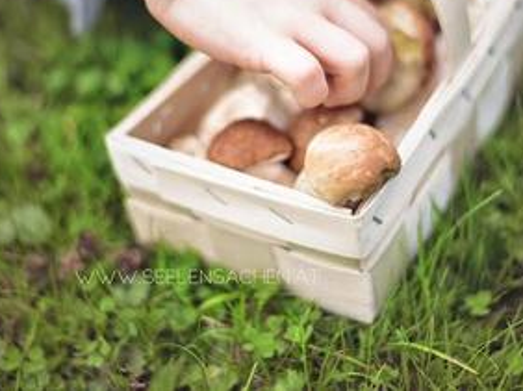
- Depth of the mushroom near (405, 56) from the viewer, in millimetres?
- Roughly 829 millimetres.
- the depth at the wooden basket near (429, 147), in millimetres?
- It's roughly 805 millimetres from the lens.
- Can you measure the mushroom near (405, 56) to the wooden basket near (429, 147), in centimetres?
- They're about 5.9 centimetres apart.
